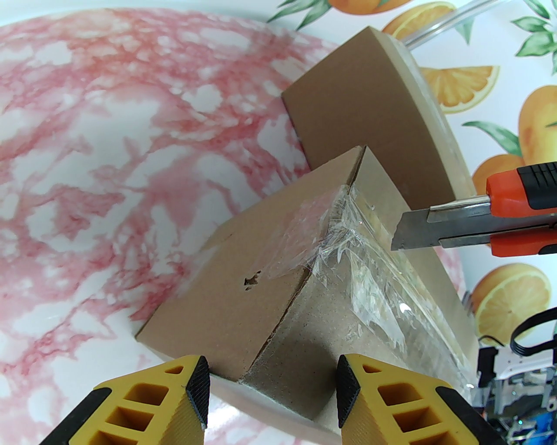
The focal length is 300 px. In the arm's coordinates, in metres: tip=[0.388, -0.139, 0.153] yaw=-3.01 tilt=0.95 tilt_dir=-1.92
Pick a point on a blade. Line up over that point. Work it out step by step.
Blade: at (414, 232)
Where the gripper would land: (256, 359)
Gap right in the image ≈ 0.030 m
Gap up in the image ≈ 0.038 m
Image right, in the arm's axes = (cos(yaw), sin(yaw)) = (cos(-3.01), sin(-3.01)) = (-0.991, -0.131)
Image up, in the arm's axes = (-sin(yaw), cos(yaw)) = (0.131, -0.991)
Move = gap right · image right + gap up · image up = 0.030 · (-0.991, -0.131) + 0.038 · (0.131, -0.991) = (-0.025, -0.042) m
Goal = tip + move = (0.388, -0.139) + (-0.025, -0.042) = (0.363, -0.181) m
Distance to move = √((-0.025)² + (-0.042)²) = 0.049 m
Already lined up (within 0.02 m)? 0.049 ≥ 0.02, so no
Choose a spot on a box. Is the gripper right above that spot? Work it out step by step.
Box: at (302, 281)
Where the gripper would land: (256, 359)
Gap right in the image ≈ 0.010 m
Gap up in the image ≈ 0.026 m
Image right, in the arm's axes = (cos(yaw), sin(yaw)) = (cos(-3.01), sin(-3.01)) = (-0.991, -0.131)
Image up, in the arm's axes = (-sin(yaw), cos(yaw)) = (0.131, -0.991)
Move = gap right · image right + gap up · image up = 0.010 · (-0.991, -0.131) + 0.026 · (0.131, -0.991) = (-0.007, -0.027) m
Goal = tip + move = (0.388, -0.139) + (-0.007, -0.027) = (0.381, -0.166) m
Distance to move = √((-0.007)² + (-0.027)²) = 0.028 m
Lined up (within 0.02 m)? 0.028 ≥ 0.02, so no
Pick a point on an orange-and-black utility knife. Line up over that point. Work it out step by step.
Orange-and-black utility knife: at (513, 218)
Where the gripper would land: (256, 359)
Gap right in the image ≈ 0.037 m
Gap up in the image ≈ 0.034 m
Image right, in the arm's axes = (cos(yaw), sin(yaw)) = (cos(-3.01), sin(-3.01)) = (-0.991, -0.131)
Image up, in the arm's axes = (-sin(yaw), cos(yaw)) = (0.131, -0.991)
Move = gap right · image right + gap up · image up = 0.037 · (-0.991, -0.131) + 0.034 · (0.131, -0.991) = (-0.032, -0.039) m
Goal = tip + move = (0.388, -0.139) + (-0.032, -0.039) = (0.356, -0.178) m
Distance to move = √((-0.032)² + (-0.039)²) = 0.050 m
Already lined up (within 0.02 m)? 0.050 ≥ 0.02, so no
